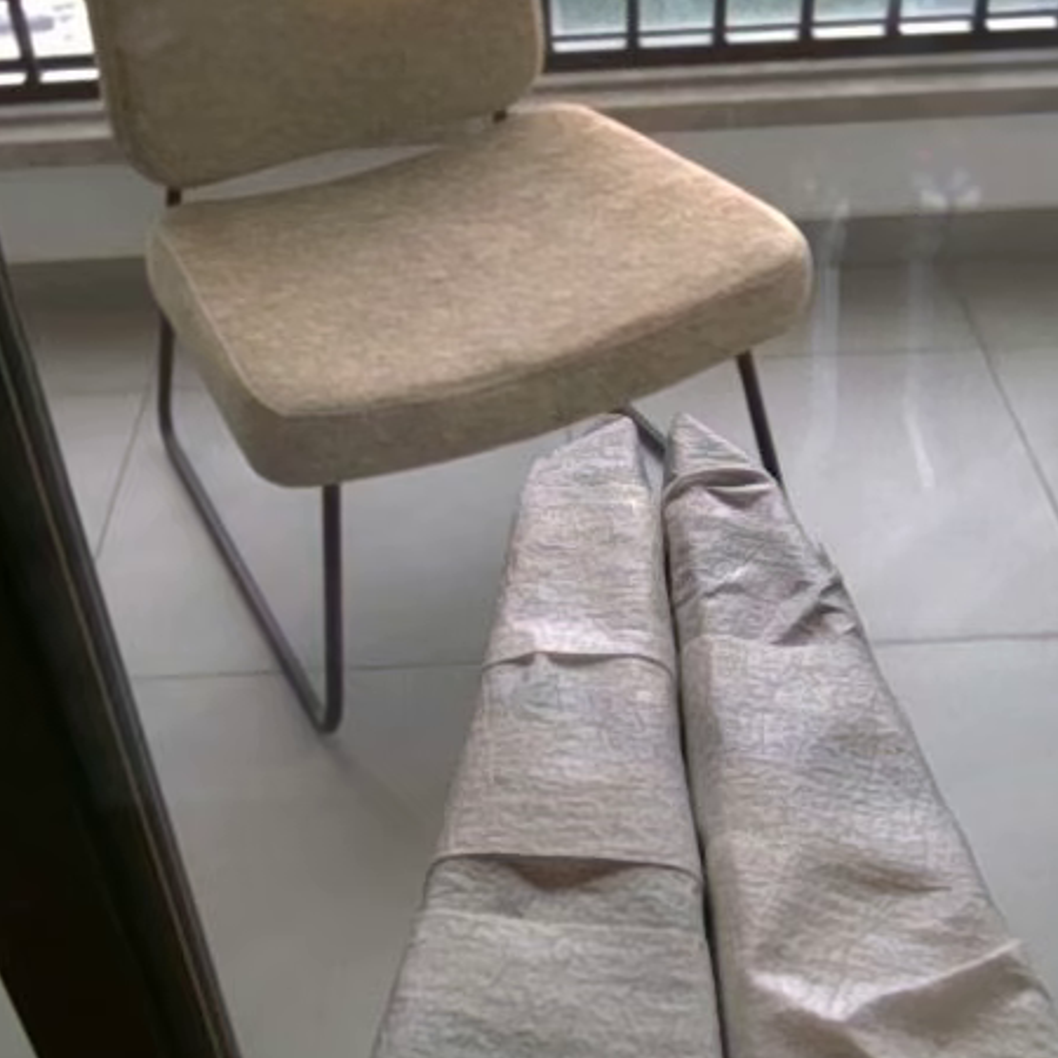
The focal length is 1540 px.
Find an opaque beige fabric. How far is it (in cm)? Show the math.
Pixel: (431, 304)
Opposite edges: (198, 362), (771, 209)
Apparent span = √((771 − 198)² + (362 − 209)²) = 593 px
Actual span ≈ 61.8 cm
Distance = focal length × actual span / apparent span = 1540 × 61.8 / 593 = 160.5 cm
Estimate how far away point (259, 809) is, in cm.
158.8
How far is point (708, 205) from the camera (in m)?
1.65
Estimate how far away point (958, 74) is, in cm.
216.7
